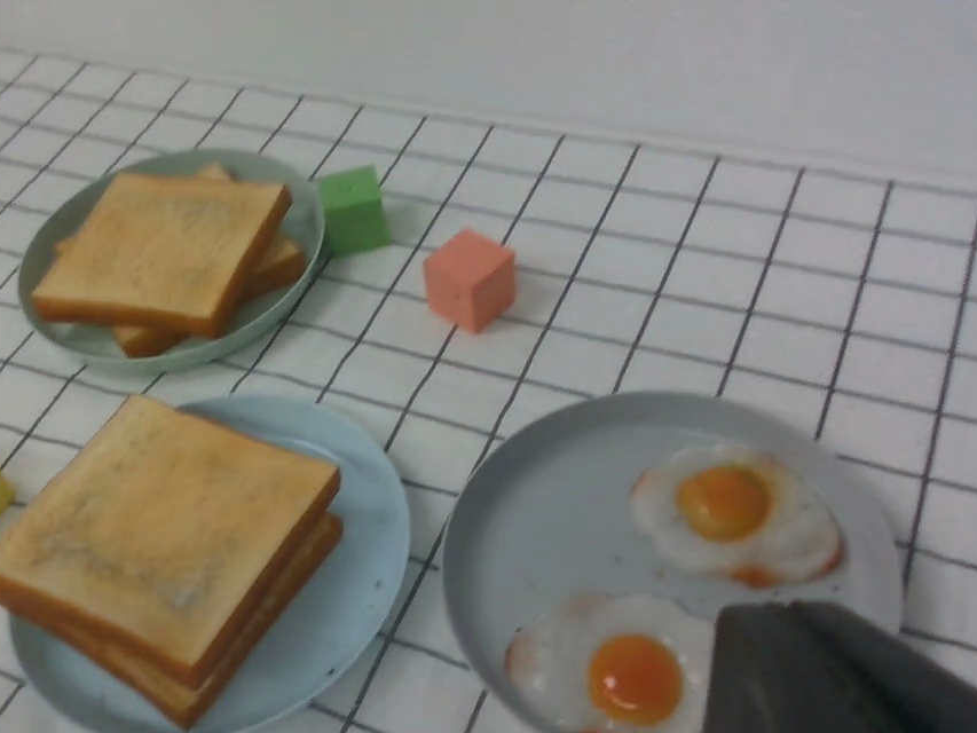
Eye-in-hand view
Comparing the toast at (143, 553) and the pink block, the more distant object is the pink block.
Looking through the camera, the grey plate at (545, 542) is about 0.480 m away.
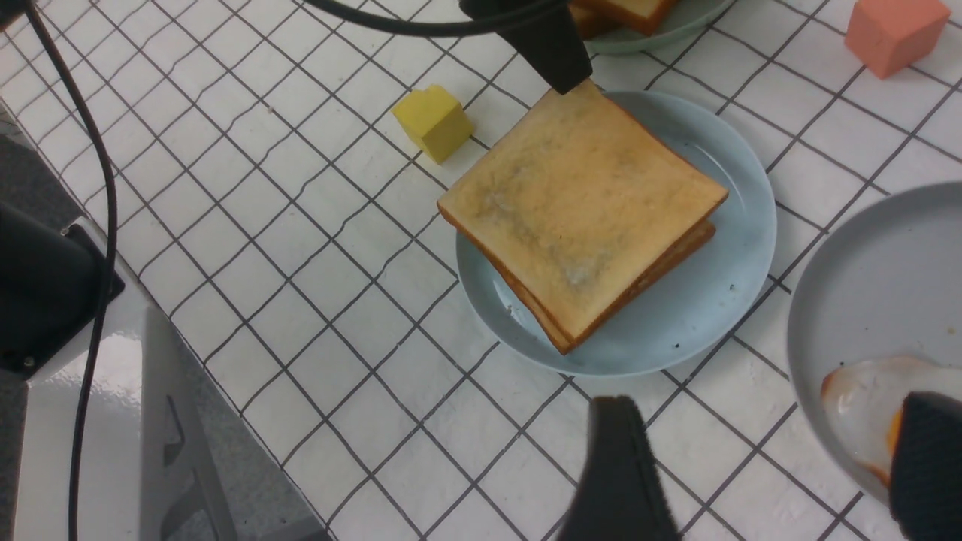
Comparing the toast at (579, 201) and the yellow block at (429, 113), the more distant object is the yellow block.
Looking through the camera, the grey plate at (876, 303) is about 0.369 m away.
